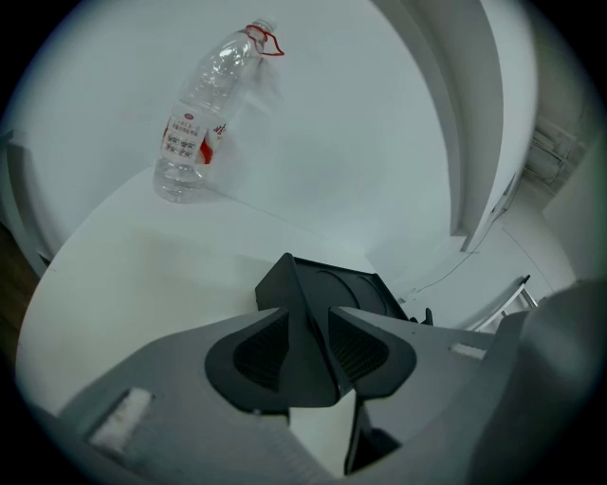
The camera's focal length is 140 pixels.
Quick sanity check: the spot at pixel [201, 295] more than 10 inches out from the camera?
No.
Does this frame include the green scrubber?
No.
